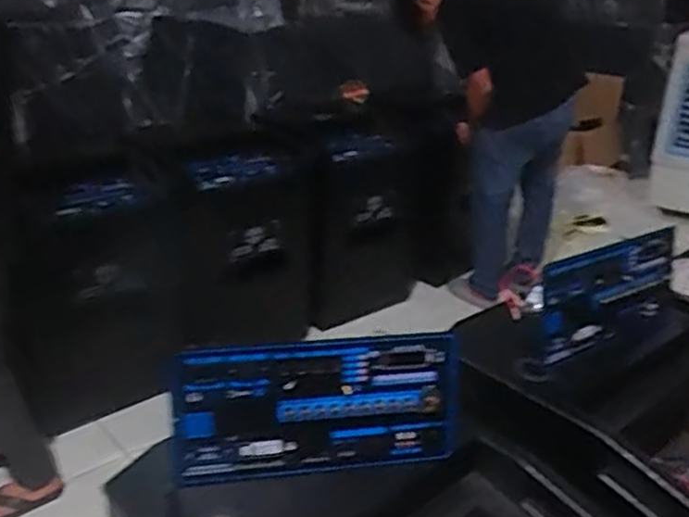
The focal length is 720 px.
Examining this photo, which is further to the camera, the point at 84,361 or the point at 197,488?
the point at 84,361

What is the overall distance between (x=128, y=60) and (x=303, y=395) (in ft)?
5.52

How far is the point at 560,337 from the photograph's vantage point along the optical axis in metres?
1.20

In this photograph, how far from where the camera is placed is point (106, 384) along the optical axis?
2084 mm

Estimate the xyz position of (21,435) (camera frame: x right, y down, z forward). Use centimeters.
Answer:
(-92.0, 50.6, 202.4)

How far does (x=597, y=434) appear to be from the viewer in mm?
1045

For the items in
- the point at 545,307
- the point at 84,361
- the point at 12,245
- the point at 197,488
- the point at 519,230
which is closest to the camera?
the point at 197,488

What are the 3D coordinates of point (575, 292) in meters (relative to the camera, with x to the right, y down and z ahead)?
(0.377, 0.055, 1.195)

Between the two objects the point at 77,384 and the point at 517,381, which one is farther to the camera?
the point at 77,384

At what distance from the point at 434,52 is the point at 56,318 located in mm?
1745

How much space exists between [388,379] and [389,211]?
177.9cm

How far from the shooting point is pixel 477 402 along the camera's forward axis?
46.00 inches

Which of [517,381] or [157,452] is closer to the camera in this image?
[157,452]

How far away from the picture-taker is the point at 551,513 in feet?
3.28

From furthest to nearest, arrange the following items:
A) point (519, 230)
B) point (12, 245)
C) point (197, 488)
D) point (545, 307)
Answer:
point (519, 230) > point (12, 245) > point (545, 307) > point (197, 488)

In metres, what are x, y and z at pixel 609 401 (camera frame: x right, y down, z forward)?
(0.449, 0.243, 1.240)

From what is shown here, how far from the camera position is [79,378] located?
1992 mm

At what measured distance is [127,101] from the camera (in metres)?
2.22

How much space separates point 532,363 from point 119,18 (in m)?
1.65

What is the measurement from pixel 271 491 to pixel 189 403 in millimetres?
159

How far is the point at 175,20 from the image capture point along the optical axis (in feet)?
7.78

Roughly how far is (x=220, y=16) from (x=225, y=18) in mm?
17

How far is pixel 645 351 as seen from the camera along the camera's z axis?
128.4 centimetres
